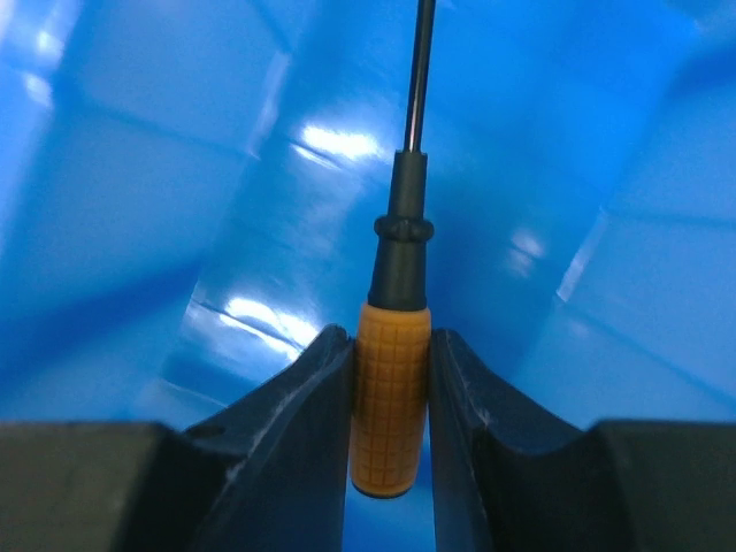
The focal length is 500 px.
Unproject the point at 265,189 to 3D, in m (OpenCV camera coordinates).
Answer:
(-0.036, -0.031, 0.180)

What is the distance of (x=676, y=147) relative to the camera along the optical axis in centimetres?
16.1

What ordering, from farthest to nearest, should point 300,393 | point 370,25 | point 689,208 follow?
1. point 370,25
2. point 689,208
3. point 300,393

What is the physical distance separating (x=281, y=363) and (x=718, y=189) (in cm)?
15.6

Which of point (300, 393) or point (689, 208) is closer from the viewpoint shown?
point (300, 393)

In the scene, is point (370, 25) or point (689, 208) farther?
point (370, 25)

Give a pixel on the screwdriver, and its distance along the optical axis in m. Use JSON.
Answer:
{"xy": [389, 397], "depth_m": 0.123}

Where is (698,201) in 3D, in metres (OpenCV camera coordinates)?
(0.099, -0.022, 0.142)

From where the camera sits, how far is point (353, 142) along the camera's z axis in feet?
0.59

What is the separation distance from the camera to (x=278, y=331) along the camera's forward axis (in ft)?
0.62

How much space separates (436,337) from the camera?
0.409 ft

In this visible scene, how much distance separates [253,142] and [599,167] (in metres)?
0.13

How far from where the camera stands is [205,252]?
0.585 ft

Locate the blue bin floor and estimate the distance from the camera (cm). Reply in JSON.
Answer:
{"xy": [665, 265], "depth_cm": 14.6}

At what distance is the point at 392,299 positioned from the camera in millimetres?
121

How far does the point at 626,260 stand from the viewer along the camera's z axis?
16.5cm

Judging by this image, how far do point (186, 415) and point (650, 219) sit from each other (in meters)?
0.18

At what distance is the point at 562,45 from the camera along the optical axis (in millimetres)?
173

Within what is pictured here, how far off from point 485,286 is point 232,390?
10.3 centimetres
